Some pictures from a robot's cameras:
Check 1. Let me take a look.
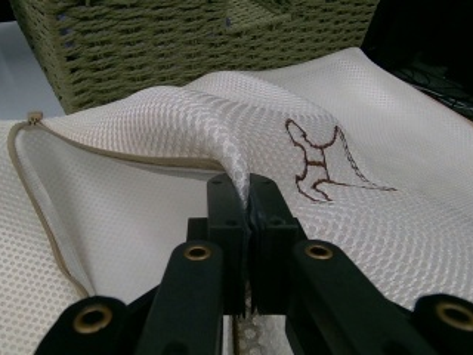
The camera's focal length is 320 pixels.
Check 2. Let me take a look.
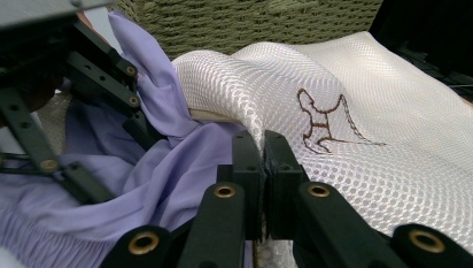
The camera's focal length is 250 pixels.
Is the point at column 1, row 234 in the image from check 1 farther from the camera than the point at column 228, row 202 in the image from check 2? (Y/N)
Y

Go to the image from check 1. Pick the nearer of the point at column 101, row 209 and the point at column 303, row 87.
the point at column 101, row 209

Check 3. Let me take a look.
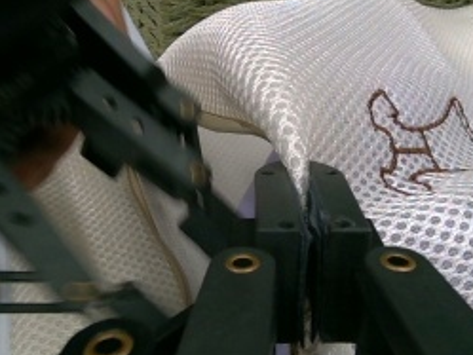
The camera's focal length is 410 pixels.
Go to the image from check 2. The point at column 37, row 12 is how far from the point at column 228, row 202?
10.7 cm

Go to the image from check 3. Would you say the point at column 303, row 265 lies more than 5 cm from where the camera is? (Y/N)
Y

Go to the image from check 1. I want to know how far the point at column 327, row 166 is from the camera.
21.6 cm

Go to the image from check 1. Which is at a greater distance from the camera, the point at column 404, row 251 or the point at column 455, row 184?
the point at column 455, row 184

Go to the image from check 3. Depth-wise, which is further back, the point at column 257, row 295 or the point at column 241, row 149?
the point at column 241, row 149

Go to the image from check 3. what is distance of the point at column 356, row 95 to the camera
18.4 cm

